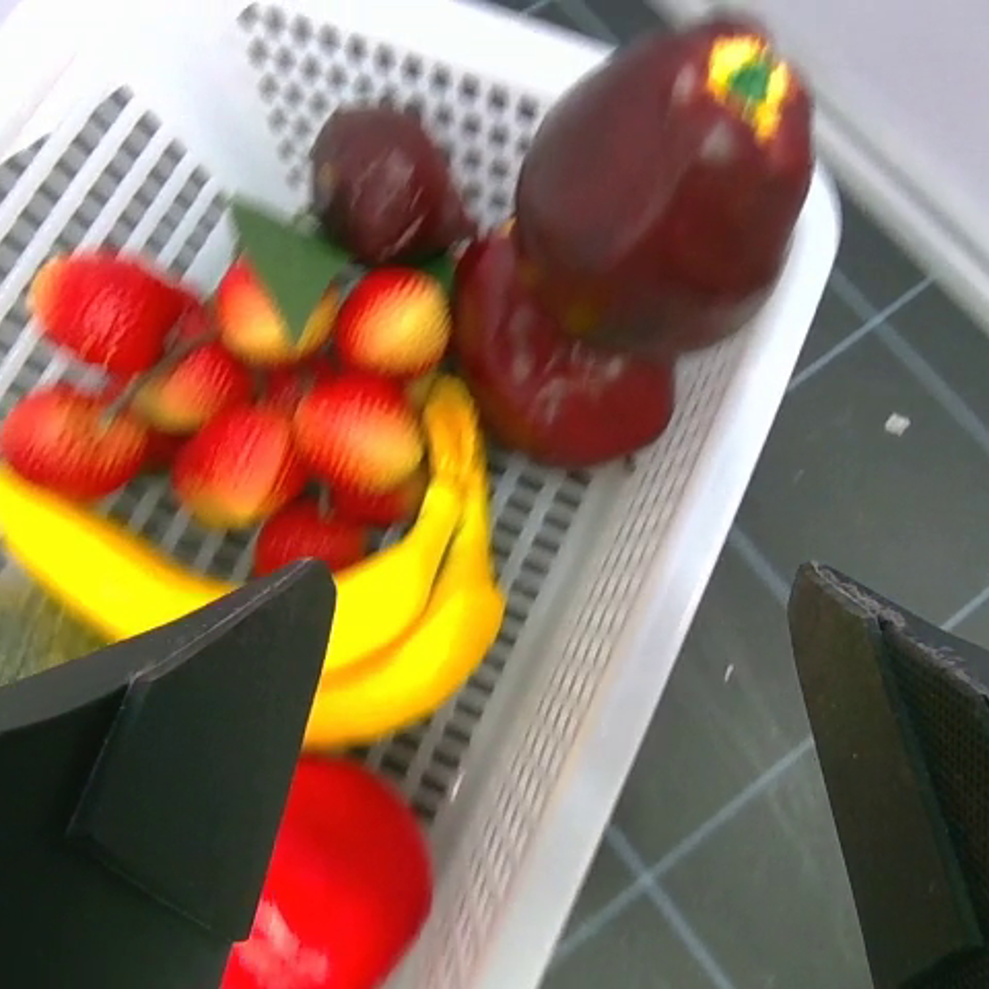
In this picture, the basket @ (89, 132) is left of the gripper or right? left
The yellow banana @ (126, 588) within 0.1 m of the fingers' ends? (Y/N) N
What's the remaining forward stroke to the basket @ (89, 132) in meters? about 0.186 m
